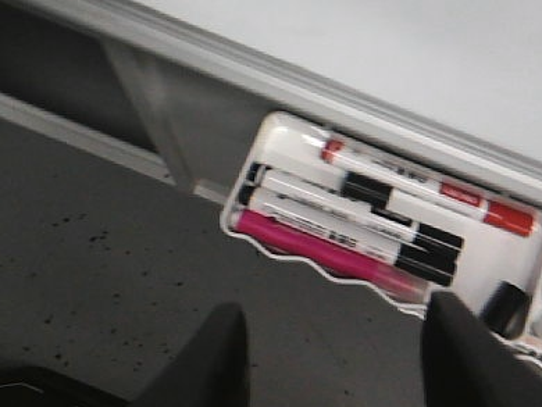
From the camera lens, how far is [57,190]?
1183 mm

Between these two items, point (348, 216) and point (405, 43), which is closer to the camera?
point (405, 43)

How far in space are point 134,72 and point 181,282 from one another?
715 mm

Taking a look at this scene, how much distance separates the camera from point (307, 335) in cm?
111.2

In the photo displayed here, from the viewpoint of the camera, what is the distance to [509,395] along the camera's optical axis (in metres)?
0.08

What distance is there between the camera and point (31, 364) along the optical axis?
110.8 cm

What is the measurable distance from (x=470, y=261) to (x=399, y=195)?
0.06m

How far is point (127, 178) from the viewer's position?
46.72 inches

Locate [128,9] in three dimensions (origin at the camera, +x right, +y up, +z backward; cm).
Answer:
(-6.2, 8.5, -30.1)

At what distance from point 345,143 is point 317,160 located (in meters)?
0.02

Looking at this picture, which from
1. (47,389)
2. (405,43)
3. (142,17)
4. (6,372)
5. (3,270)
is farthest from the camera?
(3,270)

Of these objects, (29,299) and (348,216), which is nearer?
(348,216)

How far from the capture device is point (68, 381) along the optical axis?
1.08 m

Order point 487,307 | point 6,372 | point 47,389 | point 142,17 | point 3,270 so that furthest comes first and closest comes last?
point 3,270 → point 6,372 → point 47,389 → point 487,307 → point 142,17

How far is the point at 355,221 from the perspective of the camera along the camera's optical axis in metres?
0.43

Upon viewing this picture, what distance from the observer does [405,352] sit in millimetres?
1102

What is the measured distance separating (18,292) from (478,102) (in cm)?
101.1

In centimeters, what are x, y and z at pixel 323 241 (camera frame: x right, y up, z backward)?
(3.3, -2.4, -42.9)

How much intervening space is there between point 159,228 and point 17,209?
0.23 meters

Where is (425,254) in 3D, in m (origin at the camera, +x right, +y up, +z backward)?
(0.098, -0.033, -0.425)

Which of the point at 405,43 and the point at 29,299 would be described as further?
the point at 29,299

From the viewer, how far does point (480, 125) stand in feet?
0.90

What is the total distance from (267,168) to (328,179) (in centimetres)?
4.2
